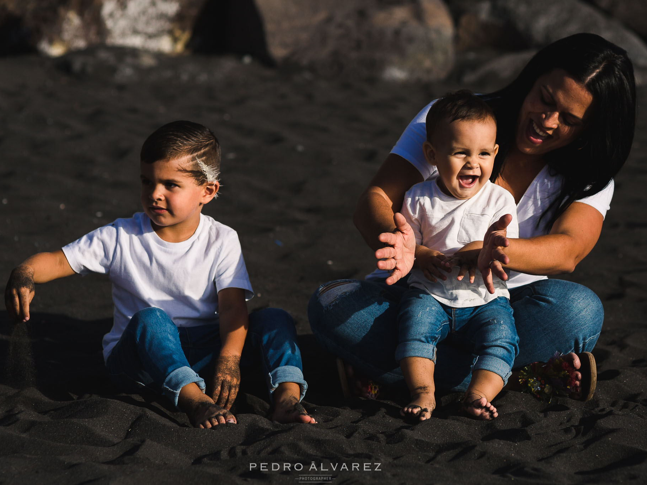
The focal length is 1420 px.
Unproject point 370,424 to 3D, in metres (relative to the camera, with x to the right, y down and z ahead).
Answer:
(0.15, 0.59, 4.57)

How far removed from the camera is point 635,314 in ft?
22.5

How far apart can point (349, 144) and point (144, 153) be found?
7.05 meters

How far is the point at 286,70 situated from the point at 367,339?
34.7 feet

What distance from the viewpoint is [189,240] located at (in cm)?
508

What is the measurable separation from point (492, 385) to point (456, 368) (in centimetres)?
47

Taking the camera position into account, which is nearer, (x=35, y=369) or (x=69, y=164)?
(x=35, y=369)

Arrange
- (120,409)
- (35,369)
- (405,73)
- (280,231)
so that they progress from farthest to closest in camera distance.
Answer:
1. (405,73)
2. (280,231)
3. (35,369)
4. (120,409)

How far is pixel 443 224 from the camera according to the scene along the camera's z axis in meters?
5.08

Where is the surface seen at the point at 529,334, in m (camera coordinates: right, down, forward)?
(0.74, 0.33, 5.15)

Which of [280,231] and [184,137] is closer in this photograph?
[184,137]

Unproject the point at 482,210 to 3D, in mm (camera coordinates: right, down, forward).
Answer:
(569, -115, 5074)

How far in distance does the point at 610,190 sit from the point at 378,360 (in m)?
1.21

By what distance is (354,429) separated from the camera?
4.48 meters

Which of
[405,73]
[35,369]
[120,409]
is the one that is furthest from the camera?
[405,73]

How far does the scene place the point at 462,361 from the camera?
5.14 m

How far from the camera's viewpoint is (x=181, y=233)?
16.7ft

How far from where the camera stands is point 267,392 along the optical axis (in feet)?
17.4

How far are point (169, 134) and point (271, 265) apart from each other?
3.02 m

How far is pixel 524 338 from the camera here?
516 centimetres

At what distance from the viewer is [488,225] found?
5050 mm

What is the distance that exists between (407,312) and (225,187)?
16.6ft
